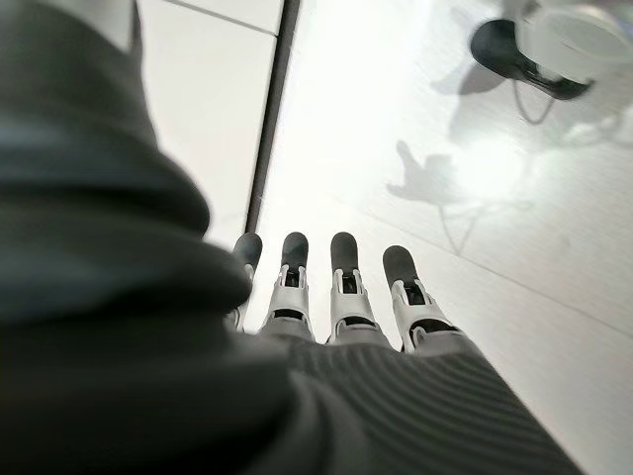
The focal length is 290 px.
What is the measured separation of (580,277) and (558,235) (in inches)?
3.08

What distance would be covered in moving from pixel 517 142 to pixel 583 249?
0.196 m

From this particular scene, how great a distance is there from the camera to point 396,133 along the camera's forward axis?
54.4cm

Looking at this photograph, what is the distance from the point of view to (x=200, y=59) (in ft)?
1.400

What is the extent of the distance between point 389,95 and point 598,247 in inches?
16.18

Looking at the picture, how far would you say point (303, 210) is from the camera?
710mm

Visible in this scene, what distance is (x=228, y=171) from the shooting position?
22.98 inches

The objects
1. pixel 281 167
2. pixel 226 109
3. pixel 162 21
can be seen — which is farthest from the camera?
pixel 281 167

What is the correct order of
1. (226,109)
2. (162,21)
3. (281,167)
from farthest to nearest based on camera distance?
(281,167), (226,109), (162,21)

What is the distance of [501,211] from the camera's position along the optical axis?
495 millimetres

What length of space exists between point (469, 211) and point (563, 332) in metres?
0.268

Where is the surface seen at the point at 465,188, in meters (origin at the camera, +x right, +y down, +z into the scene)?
(0.305, -0.090, 0.513)

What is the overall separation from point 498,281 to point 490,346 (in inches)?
5.85

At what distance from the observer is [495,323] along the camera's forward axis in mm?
567

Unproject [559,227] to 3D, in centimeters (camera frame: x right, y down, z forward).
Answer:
(42.5, -2.0, 45.9)

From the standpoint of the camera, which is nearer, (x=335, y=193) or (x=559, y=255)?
(x=559, y=255)

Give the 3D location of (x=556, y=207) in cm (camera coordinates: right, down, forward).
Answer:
(41.5, -5.1, 45.3)

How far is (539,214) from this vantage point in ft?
1.536

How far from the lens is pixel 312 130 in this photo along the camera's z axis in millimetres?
626

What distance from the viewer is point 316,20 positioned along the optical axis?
54.4 centimetres

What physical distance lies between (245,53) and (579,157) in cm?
53.5

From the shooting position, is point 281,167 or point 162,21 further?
point 281,167

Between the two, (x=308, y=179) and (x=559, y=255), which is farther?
(x=308, y=179)
